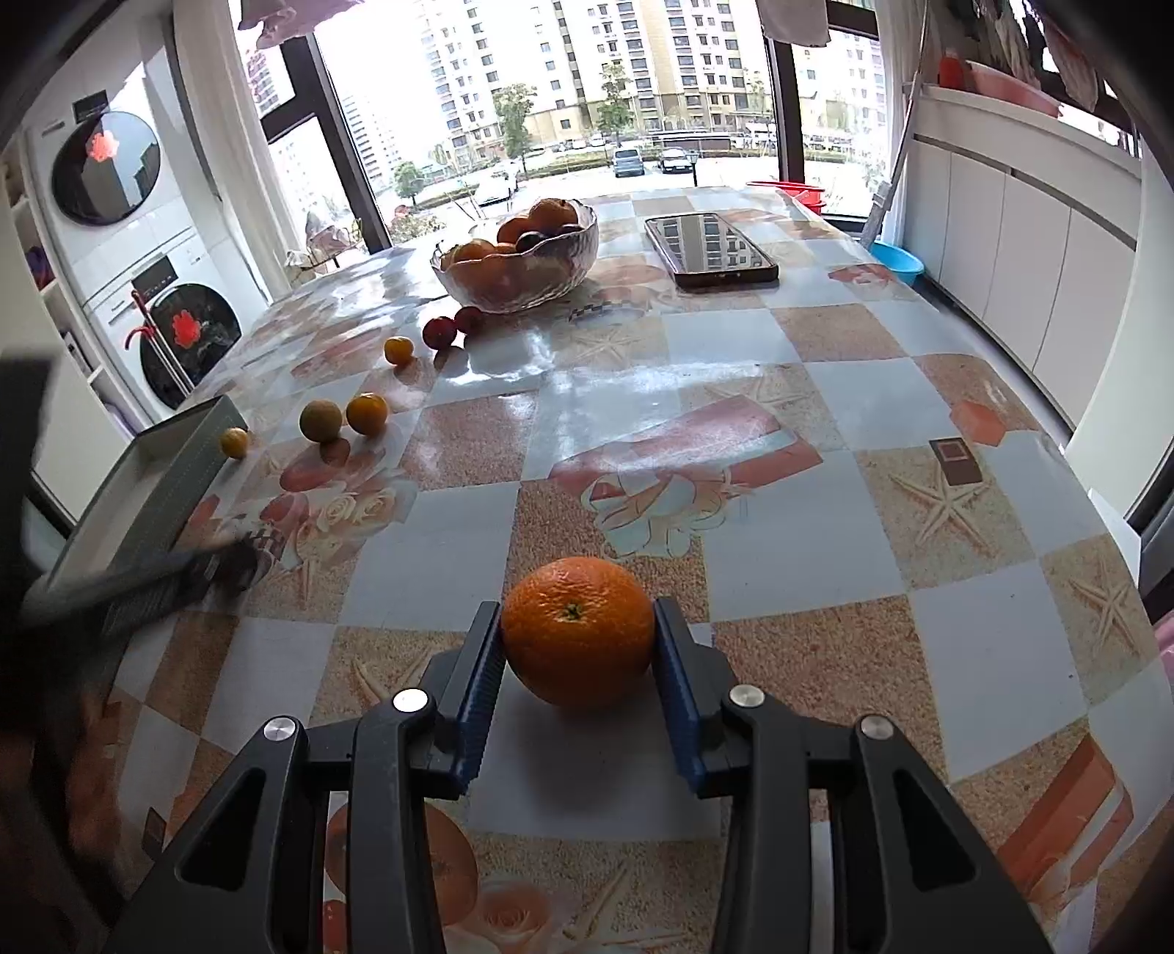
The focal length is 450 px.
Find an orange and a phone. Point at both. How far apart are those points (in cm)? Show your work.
Orange: pixel (578, 632), depth ≈ 9.7 cm
Phone: pixel (709, 250), depth ≈ 28.6 cm
Difference in the image plane ≈ 23.6 cm
Depth difference = 28.6 - 9.7 = 18.9 cm
Straight-line distance = √(difference in the image plane² + depth difference²) = √(23.6² + 18.9²) = 30.2 cm
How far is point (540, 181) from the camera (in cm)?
240.7
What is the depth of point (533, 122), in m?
2.10
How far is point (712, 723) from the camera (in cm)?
7.0
